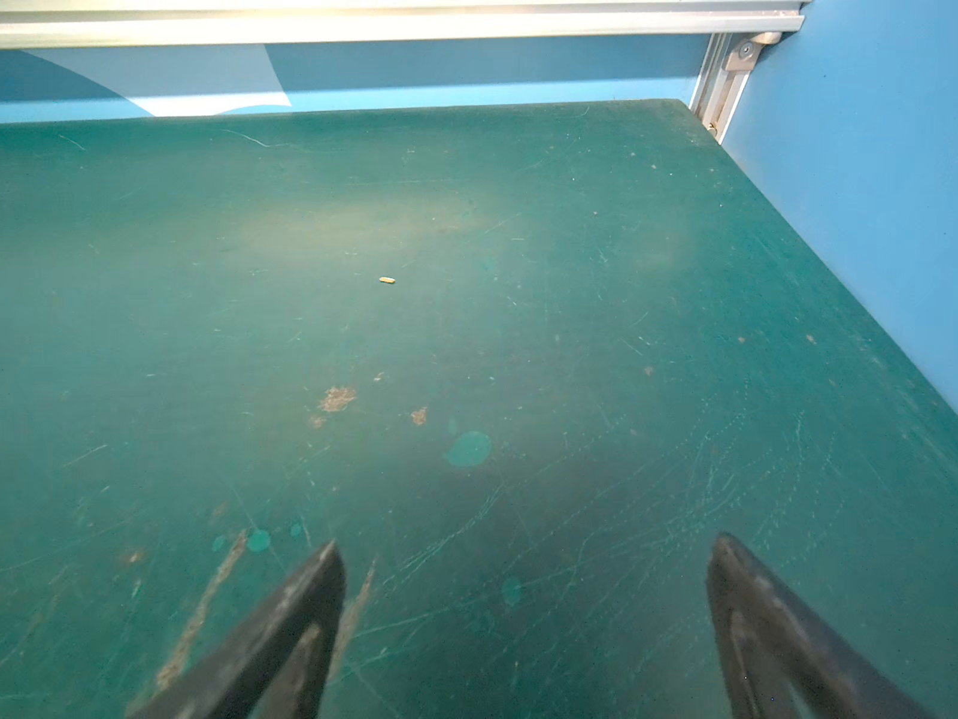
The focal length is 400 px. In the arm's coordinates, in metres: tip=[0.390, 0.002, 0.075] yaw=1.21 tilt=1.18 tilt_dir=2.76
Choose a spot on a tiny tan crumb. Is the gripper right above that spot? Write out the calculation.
Tiny tan crumb: at (387, 280)
Where the gripper would land: (505, 610)
Offset right in the picture ≈ -0.070 m
Offset up in the picture ≈ 0.155 m
Picture right, in the arm's axes = (cos(yaw), sin(yaw)) = (cos(1.21), sin(1.21)) = (0.353, 0.936)
Picture up, in the arm's axes = (-sin(yaw), cos(yaw)) = (-0.936, 0.353)
Move = offset right · picture right + offset up · picture up = -0.070 · (0.353, 0.936) + 0.155 · (-0.936, 0.353) = (-0.170, -0.011) m
Goal = tip + move = (0.390, 0.002) + (-0.170, -0.011) = (0.220, -0.009) m
Distance to move = √((-0.170)² + (-0.011)²) = 0.170 m
Lined up (within 0.02 m)? 0.170 ≥ 0.02, so no
